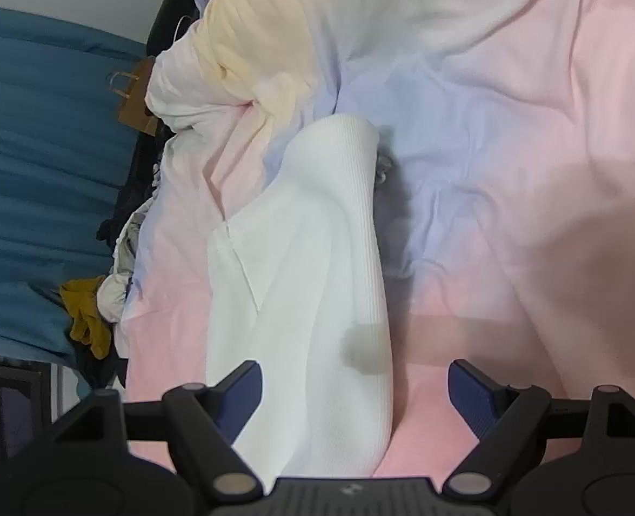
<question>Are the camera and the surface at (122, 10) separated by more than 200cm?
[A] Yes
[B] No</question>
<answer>B</answer>
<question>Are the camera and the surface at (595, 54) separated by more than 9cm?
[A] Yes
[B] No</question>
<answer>A</answer>
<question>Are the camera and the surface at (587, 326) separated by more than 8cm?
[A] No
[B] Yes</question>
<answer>B</answer>
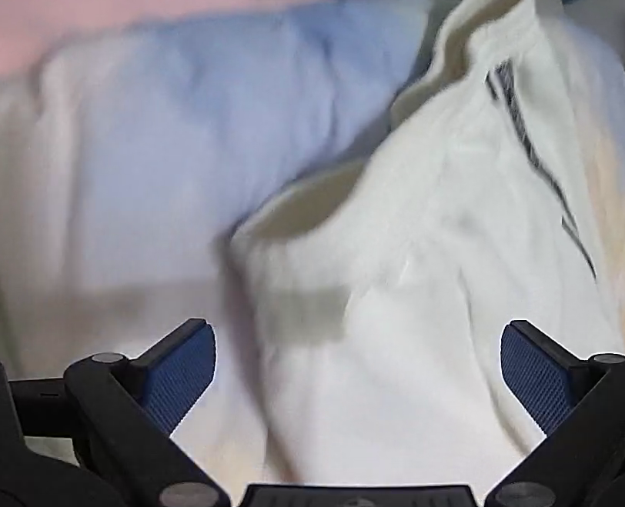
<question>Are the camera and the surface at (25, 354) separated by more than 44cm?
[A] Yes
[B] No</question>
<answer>B</answer>
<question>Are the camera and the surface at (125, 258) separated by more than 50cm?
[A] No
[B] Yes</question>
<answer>A</answer>
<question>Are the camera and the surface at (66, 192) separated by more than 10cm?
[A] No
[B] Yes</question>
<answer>B</answer>
